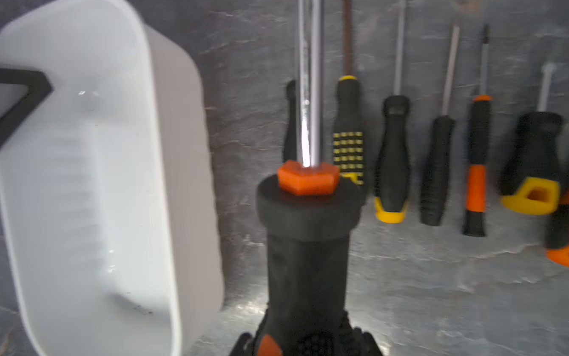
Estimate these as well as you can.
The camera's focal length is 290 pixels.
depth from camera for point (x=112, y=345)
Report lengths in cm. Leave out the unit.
23.6
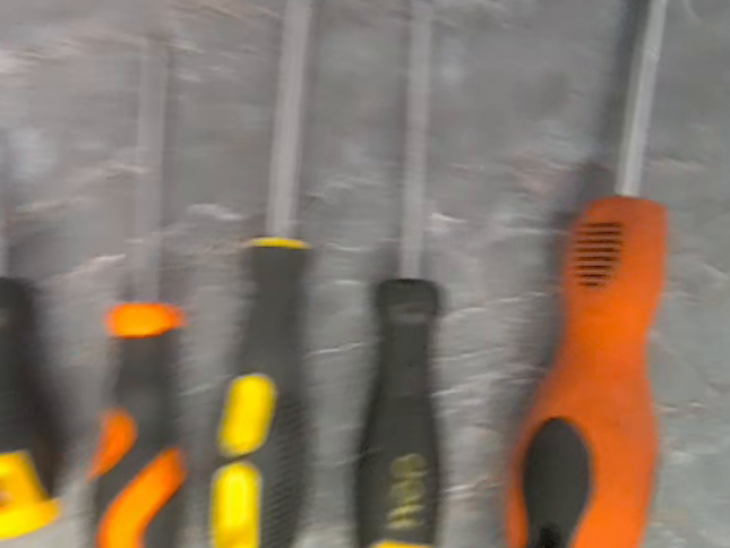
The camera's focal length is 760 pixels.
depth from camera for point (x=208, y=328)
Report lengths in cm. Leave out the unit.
21.2
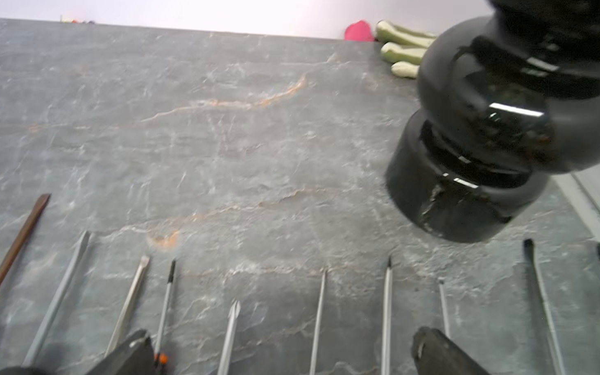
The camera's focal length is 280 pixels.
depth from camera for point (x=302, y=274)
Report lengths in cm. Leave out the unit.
17.4
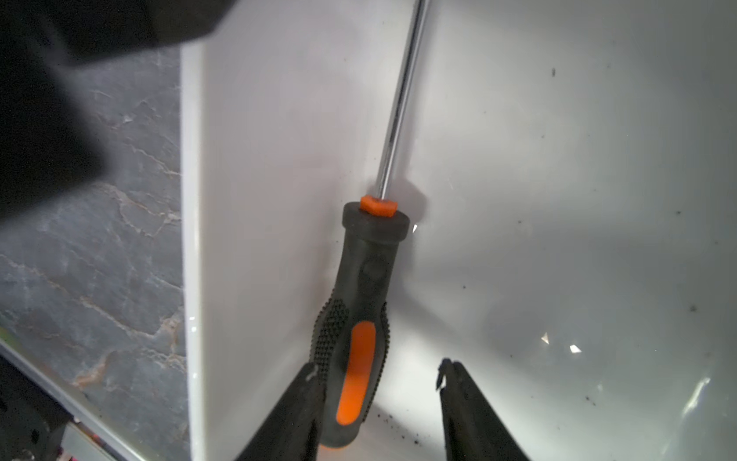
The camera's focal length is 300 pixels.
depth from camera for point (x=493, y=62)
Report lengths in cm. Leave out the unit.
9.9
